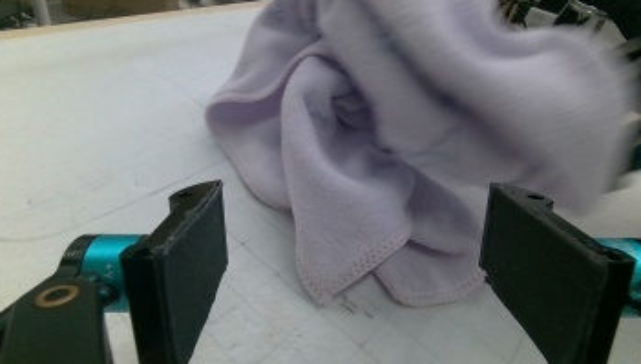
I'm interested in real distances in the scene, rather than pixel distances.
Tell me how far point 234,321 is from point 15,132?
0.18 metres

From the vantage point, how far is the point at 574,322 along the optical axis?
0.07 metres

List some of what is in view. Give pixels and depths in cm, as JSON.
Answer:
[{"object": "towel", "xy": [404, 141], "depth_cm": 17.1}]

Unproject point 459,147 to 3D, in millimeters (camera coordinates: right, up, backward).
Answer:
(57, 14, -165)

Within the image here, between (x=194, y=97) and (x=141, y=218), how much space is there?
0.419 feet

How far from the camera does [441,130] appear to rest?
163 mm

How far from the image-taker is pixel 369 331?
0.532 feet

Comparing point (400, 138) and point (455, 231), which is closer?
point (400, 138)

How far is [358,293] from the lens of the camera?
17.7 centimetres

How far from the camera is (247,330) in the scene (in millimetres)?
153

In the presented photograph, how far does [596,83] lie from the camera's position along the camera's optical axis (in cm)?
13.7

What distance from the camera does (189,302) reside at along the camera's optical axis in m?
0.08

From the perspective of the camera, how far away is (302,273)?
0.569 feet

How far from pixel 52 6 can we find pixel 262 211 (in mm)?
2417

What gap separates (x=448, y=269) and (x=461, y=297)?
1.6cm

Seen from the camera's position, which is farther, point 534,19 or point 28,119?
point 534,19

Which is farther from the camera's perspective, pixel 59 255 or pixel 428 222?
pixel 428 222

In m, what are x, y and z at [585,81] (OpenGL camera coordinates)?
(0.092, 0.035, -0.138)
